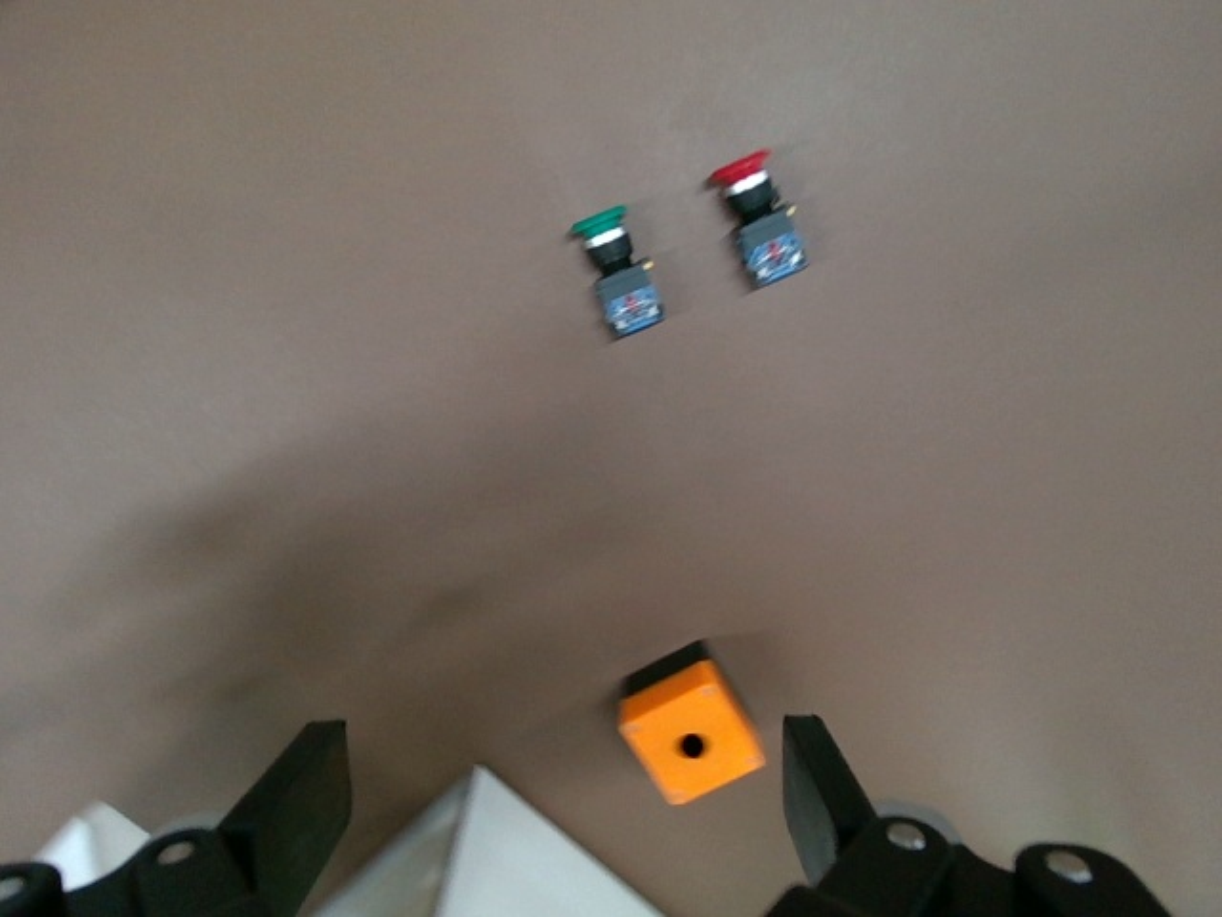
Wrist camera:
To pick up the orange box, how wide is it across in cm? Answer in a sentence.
The real width of the orange box is roughly 8.1 centimetres.

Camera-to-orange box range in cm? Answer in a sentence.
The depth of the orange box is 52.0 centimetres.

